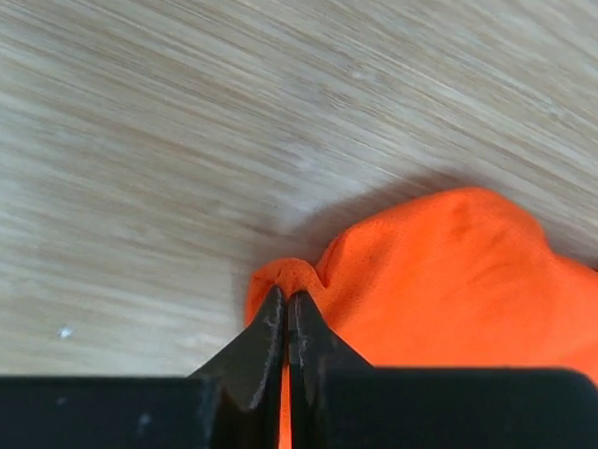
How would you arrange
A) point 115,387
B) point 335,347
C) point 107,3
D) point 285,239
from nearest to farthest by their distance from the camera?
point 115,387 < point 335,347 < point 107,3 < point 285,239

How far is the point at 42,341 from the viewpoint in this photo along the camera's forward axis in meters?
0.15

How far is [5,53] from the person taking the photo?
0.13 m

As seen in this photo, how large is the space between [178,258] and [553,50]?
14.8 centimetres

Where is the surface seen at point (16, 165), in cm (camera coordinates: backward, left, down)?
(-13.6, 8.1, -1.7)

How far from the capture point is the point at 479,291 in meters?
0.18

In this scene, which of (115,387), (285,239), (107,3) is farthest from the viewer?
(285,239)

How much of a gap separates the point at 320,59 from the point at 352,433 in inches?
5.27

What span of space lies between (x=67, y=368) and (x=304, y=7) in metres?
0.14

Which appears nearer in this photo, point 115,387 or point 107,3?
point 115,387

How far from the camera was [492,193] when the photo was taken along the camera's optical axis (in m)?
0.17

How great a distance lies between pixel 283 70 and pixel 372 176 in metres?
0.05

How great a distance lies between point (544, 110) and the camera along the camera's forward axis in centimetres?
17.3

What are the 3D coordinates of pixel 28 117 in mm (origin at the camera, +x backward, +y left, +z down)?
(-134, 76, -30)

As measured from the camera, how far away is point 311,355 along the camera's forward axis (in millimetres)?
91

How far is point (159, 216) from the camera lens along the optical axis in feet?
0.49

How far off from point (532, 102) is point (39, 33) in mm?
160

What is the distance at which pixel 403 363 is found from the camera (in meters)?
0.18

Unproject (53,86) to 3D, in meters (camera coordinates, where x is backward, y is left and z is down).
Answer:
(-0.133, 0.068, -0.038)

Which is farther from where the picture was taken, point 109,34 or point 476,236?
point 476,236

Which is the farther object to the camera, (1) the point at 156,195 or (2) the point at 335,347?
(1) the point at 156,195

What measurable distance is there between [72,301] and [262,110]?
0.284ft

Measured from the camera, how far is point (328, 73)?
0.15 m
